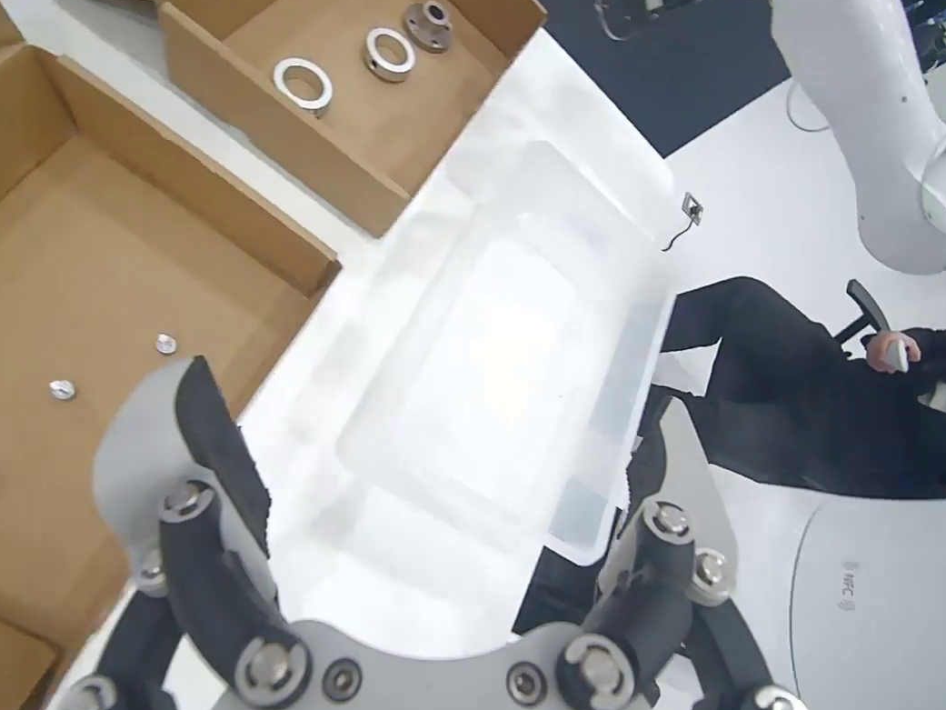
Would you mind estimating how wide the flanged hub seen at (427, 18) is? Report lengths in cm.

4.7 centimeters

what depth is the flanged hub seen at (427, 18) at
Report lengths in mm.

It's about 430 millimeters away.

